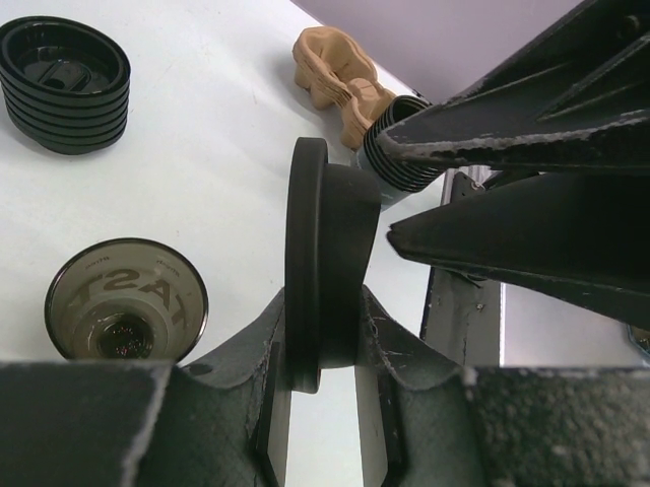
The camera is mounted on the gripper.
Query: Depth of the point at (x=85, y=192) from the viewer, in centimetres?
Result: It's about 34.3 centimetres away.
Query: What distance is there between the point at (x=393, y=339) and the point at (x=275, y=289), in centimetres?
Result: Approximately 31.0 centimetres.
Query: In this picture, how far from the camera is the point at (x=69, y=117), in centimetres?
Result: About 30.9 centimetres from the camera.
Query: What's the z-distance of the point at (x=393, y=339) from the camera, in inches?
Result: That's 3.6 inches.
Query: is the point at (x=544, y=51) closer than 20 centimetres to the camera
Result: yep
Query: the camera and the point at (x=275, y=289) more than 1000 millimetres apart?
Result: nope
